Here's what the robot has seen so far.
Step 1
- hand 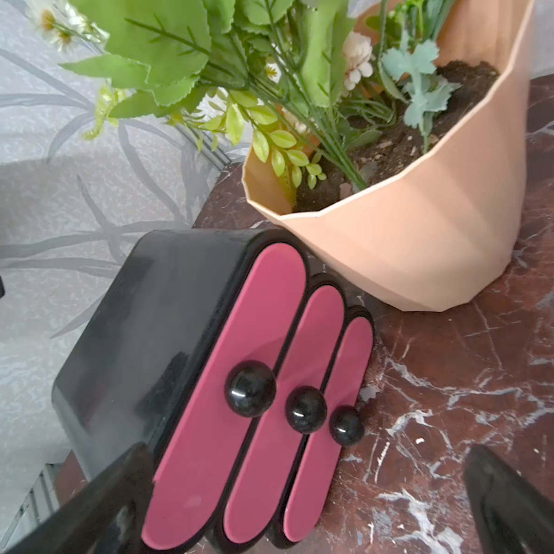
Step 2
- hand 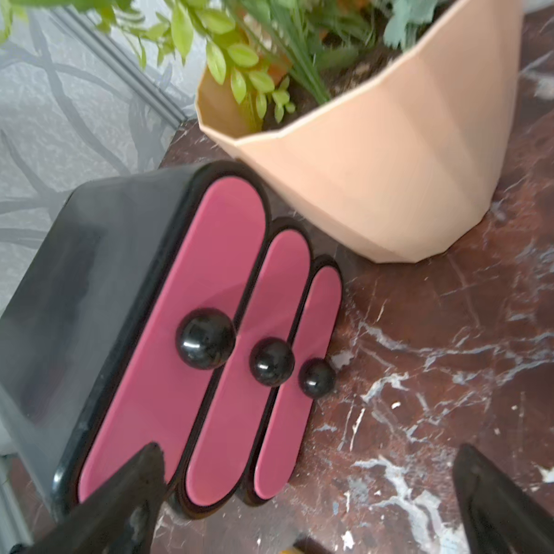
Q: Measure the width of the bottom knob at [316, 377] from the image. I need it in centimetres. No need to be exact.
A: My estimate is 3 cm.
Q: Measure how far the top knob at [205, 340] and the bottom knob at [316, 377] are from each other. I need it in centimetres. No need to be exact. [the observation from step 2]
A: approx 11 cm
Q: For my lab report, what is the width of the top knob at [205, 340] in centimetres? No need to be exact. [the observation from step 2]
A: I'd estimate 3 cm.
